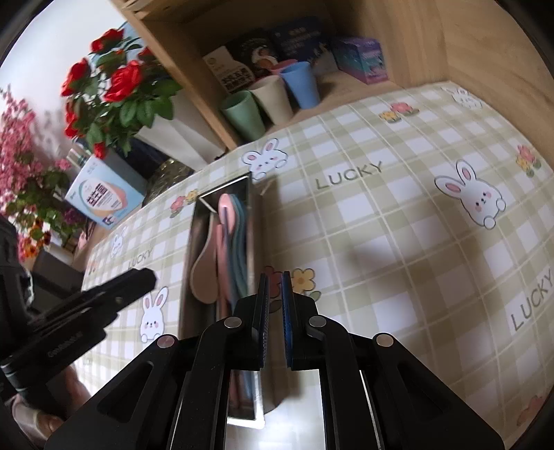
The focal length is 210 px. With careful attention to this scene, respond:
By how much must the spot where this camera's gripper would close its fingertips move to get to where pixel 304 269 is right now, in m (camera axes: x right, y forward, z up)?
(0.032, 0.090, -0.005)

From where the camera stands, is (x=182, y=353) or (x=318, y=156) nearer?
(x=182, y=353)

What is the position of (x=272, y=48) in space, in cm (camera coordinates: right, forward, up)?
(-0.2, 40.3, 46.3)

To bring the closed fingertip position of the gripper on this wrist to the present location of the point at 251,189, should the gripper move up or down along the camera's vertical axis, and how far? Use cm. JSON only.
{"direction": "up", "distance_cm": 8.6}

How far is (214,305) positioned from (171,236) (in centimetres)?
18.4

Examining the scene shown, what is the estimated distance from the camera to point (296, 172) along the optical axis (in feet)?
0.99

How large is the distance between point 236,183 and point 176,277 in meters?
0.17

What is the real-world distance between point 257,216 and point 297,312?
17.8 centimetres

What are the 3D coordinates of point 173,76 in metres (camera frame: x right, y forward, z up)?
(-0.169, 0.264, 0.259)

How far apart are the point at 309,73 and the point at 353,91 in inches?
4.86

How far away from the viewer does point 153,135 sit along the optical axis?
1.164 ft

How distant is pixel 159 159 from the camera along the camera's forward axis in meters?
0.65

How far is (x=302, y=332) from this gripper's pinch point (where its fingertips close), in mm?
54

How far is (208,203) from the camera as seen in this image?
12.18 inches

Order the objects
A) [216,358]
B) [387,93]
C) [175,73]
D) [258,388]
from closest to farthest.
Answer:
[216,358]
[258,388]
[175,73]
[387,93]

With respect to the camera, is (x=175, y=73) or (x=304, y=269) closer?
(x=304, y=269)

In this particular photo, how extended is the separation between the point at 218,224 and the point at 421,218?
250 mm

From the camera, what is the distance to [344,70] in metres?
0.48

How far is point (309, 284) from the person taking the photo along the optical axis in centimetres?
20.8

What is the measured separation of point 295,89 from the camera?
39.1 cm

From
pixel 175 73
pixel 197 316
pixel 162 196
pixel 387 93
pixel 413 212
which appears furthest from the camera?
pixel 162 196

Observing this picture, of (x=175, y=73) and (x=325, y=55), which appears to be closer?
(x=175, y=73)

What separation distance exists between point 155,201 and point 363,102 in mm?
519

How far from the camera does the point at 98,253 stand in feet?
1.76

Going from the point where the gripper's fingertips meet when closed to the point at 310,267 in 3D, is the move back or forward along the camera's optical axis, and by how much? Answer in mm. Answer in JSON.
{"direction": "forward", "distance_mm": 88}

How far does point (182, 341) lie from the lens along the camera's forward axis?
7.0 centimetres

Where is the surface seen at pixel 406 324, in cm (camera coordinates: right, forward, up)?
(11.5, 14.5, -8.2)
